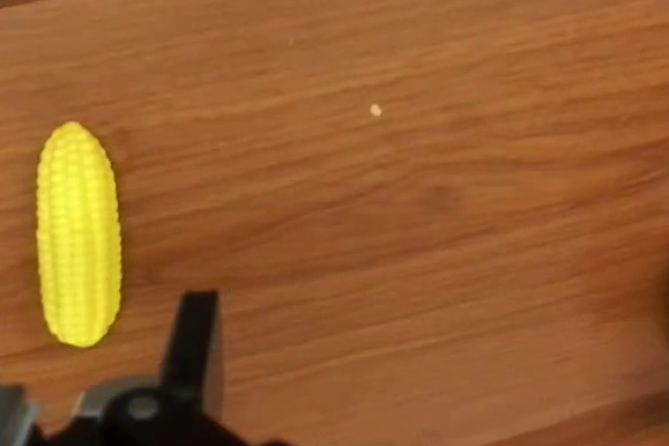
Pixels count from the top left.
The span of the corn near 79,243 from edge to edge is 3 centimetres.
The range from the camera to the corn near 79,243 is 34 centimetres.
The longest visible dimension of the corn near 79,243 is 9 centimetres.
